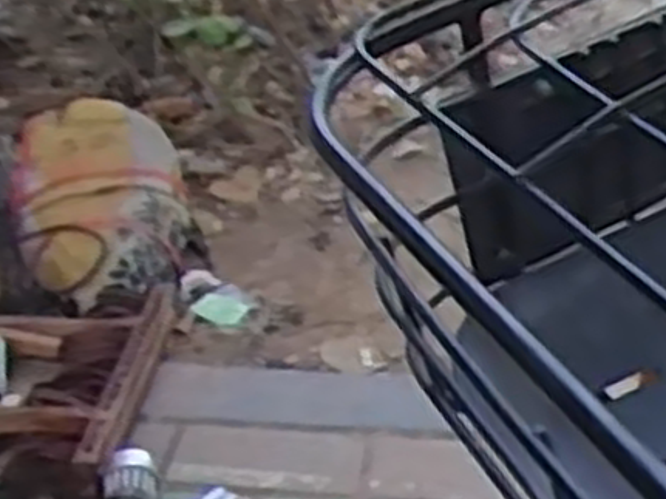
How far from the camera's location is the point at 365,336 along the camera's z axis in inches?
55.98

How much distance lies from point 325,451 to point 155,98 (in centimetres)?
76.2

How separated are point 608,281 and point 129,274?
980 millimetres

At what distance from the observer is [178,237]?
1483 millimetres

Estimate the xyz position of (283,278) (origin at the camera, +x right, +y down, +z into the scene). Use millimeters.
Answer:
(-60, 36, 1511)

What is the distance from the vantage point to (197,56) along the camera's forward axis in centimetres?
177.0

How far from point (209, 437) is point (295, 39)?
0.713 m

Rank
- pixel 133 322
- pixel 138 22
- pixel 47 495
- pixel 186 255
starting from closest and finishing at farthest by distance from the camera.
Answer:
pixel 47 495, pixel 133 322, pixel 186 255, pixel 138 22

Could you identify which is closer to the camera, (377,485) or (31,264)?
(377,485)

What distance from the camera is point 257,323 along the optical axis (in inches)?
56.25

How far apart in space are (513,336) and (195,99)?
1.544 m

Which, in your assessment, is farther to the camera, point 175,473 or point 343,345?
point 343,345

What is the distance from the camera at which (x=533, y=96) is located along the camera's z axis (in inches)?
17.88

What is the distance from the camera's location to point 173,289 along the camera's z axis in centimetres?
141.6

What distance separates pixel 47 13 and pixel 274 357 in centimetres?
86.1

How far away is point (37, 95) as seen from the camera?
1.690 metres

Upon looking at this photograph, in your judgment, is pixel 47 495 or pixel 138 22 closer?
pixel 47 495

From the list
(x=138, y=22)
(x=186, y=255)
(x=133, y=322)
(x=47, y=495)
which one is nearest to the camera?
(x=47, y=495)

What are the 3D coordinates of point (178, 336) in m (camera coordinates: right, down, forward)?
(-0.174, 0.098, 1.398)

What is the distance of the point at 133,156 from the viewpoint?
1488 mm

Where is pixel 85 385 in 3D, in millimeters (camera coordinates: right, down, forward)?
(-254, 140, 1277)

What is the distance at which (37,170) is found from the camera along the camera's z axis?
149.6 centimetres

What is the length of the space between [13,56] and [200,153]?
282mm
